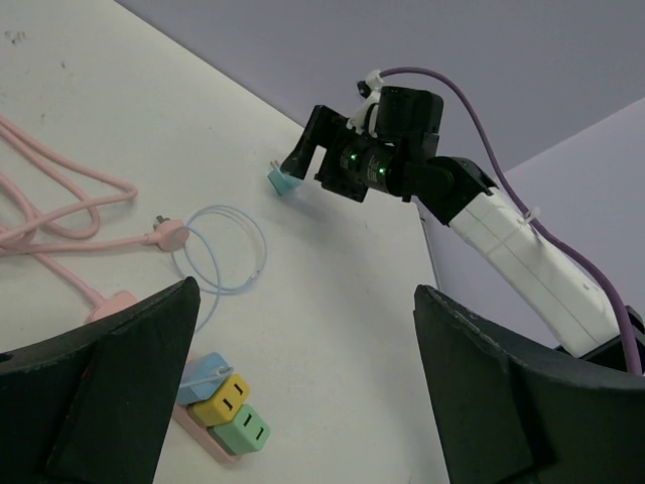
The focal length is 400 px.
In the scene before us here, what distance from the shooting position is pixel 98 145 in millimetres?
453

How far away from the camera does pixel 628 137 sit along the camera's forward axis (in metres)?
0.788

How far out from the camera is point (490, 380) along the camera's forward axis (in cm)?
8.2

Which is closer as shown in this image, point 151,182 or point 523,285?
point 523,285

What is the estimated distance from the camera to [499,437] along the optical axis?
7.8 cm

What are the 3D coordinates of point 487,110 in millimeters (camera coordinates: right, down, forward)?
(334, -270, 788)

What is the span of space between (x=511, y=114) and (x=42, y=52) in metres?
0.793

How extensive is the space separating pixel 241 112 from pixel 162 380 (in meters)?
0.619

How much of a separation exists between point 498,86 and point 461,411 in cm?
78.4

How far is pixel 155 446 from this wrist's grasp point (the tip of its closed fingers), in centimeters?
6.9

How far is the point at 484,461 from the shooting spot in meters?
0.085

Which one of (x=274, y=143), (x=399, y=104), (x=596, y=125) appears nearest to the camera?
(x=399, y=104)

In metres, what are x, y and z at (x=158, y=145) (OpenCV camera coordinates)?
(-0.213, -0.130, 0.515)

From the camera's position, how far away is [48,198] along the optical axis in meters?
0.391

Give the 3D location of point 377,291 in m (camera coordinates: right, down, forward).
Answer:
(0.105, 0.088, 0.737)

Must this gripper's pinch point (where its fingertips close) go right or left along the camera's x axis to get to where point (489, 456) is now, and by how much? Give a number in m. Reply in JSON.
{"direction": "right", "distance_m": 0.041}

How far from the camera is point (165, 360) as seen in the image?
0.119m

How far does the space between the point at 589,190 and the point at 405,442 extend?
632 mm

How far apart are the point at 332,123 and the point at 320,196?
0.738 ft

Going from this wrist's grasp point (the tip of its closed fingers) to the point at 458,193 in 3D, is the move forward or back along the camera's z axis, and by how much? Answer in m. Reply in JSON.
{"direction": "forward", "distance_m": 0.258}

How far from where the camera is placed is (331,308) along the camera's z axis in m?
0.624

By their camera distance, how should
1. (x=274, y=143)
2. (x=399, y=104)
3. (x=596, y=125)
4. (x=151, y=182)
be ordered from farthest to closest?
(x=596, y=125) → (x=274, y=143) → (x=151, y=182) → (x=399, y=104)

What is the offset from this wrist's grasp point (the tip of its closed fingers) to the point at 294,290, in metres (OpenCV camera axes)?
(-0.033, 0.051, 0.434)

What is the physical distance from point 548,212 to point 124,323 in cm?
94.0

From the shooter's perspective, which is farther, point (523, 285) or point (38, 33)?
point (38, 33)

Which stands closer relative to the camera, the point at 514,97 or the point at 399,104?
the point at 399,104

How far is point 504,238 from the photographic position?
39.2cm
